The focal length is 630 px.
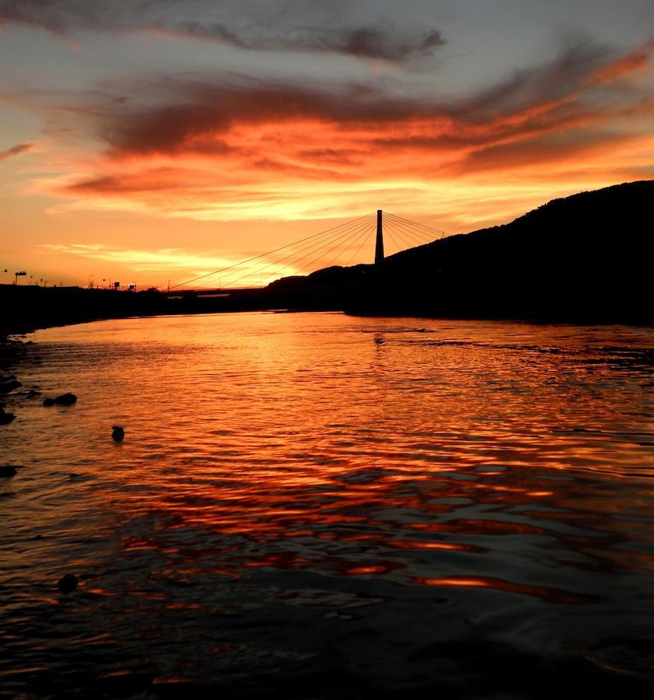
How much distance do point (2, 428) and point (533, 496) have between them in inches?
437

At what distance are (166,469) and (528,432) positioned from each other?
6.33 metres

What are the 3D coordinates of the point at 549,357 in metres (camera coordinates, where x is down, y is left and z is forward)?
(0.33, -9.85, 27.73)

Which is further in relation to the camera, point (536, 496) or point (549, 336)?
point (549, 336)

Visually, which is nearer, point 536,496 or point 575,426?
point 536,496

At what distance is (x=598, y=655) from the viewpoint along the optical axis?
3926mm

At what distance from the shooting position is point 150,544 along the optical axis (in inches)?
243

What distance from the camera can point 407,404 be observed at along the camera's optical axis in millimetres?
15109

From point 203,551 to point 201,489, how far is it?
2285 mm

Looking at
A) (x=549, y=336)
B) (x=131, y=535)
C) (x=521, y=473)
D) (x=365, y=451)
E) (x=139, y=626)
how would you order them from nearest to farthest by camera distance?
(x=139, y=626) < (x=131, y=535) < (x=521, y=473) < (x=365, y=451) < (x=549, y=336)

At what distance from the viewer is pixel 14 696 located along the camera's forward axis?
12.2ft

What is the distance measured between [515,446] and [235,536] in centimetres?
550

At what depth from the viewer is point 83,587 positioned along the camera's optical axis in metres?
5.16

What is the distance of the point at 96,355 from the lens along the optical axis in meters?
38.2

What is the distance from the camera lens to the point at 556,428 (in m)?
11.5

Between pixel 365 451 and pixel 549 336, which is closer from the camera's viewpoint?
pixel 365 451

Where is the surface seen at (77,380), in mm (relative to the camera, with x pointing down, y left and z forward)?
(1177, 9567, 24000)

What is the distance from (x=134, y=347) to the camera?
4703 centimetres

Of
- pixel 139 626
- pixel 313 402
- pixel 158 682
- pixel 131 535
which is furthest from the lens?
pixel 313 402

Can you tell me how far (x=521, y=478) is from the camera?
819 centimetres

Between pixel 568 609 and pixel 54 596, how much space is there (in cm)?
397

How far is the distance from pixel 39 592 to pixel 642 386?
1637cm

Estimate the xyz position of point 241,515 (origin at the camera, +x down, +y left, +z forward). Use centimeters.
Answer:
(186, 96, 705)
